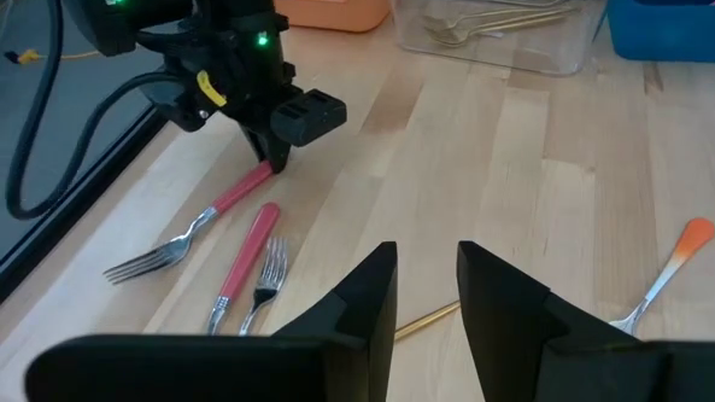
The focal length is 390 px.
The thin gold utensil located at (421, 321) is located 20 cm from the end effector's fingertips.
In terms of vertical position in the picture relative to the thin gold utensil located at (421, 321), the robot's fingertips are further up.
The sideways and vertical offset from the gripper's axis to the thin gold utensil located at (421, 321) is 1 cm to the right and 14 cm down.
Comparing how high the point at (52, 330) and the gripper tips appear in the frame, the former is lower.
